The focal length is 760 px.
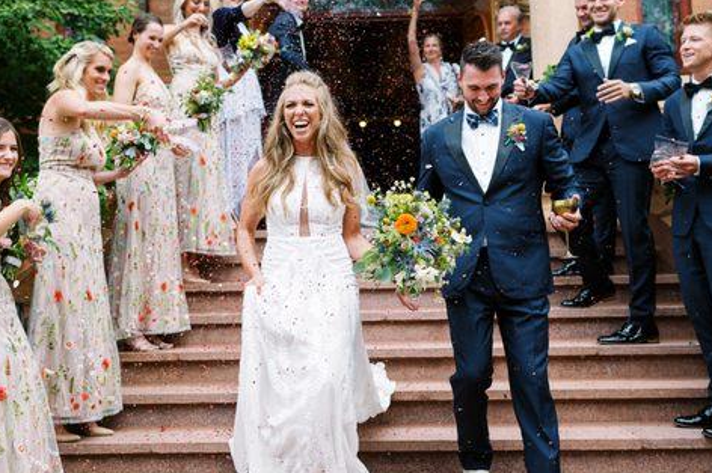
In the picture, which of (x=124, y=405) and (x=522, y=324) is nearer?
(x=522, y=324)

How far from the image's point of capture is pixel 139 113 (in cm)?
479

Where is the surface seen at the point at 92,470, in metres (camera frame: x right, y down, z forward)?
(-1.62, 1.44, 4.69)

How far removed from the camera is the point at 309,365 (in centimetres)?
382

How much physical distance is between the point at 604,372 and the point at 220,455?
2681mm

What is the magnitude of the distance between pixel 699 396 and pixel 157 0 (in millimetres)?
9236

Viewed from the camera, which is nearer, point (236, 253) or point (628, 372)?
point (628, 372)

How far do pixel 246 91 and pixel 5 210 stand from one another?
3.98 meters

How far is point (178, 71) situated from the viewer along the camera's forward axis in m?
6.43

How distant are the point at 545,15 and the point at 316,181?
240 inches

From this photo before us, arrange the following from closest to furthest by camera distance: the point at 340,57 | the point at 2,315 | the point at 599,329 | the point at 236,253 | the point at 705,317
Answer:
the point at 2,315 → the point at 705,317 → the point at 599,329 → the point at 236,253 → the point at 340,57

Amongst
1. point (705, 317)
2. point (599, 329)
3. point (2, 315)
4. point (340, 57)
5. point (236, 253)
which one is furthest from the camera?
point (340, 57)

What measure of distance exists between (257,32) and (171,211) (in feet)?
5.56

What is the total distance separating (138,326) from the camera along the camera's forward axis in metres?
5.58

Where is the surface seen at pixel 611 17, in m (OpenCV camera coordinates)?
(1.88, -1.61, 5.57)

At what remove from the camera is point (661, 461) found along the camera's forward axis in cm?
461

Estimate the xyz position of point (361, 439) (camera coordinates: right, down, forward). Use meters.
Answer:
(0.03, 1.25, 4.71)

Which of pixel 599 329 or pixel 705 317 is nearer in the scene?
pixel 705 317

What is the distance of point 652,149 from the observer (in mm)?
5385

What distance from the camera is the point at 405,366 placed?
213 inches

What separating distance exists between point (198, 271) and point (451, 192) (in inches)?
131

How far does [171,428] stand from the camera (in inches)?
199

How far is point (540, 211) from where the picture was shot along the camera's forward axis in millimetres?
4026
